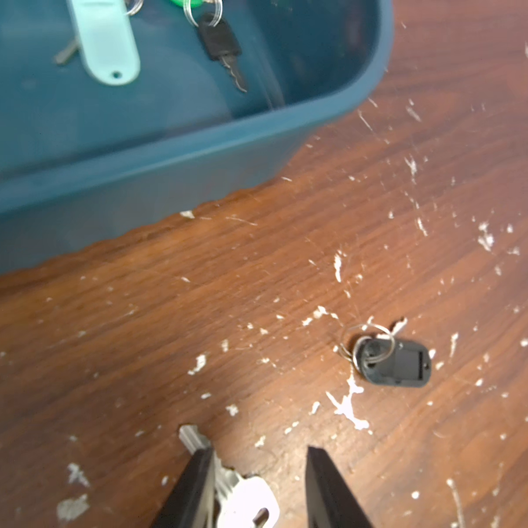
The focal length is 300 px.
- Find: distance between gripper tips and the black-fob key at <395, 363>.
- It's 3.9 in.
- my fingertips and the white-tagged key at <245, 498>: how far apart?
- Distance is 1.7 in.
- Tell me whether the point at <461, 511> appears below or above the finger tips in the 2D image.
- In the 2D image, the point at <461, 511> is below the finger tips.
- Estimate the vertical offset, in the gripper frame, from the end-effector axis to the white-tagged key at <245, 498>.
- The gripper should go 1.7 in down.
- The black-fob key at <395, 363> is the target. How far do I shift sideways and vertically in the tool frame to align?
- Shift 3.0 in right and 0.8 in down.
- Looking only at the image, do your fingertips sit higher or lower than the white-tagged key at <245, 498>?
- In the image, the fingertips appear higher than the white-tagged key at <245, 498>.
